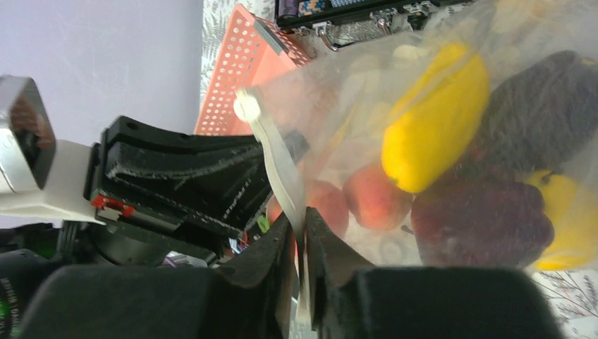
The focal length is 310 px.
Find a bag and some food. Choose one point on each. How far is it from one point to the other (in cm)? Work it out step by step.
Bag: pixel (443, 114), depth: about 18.6 cm
Food: pixel (379, 203), depth: about 17.2 cm
Gap in the image plane: about 6.8 cm
Depth gap = 18.6 - 17.2 = 1.4 cm
Straight-line distance = sqrt(gap in the image plane^2 + depth gap^2) = sqrt(6.8^2 + 1.4^2) = 6.9 cm
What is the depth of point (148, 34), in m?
0.727
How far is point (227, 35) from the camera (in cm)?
47.9
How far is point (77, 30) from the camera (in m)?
0.637
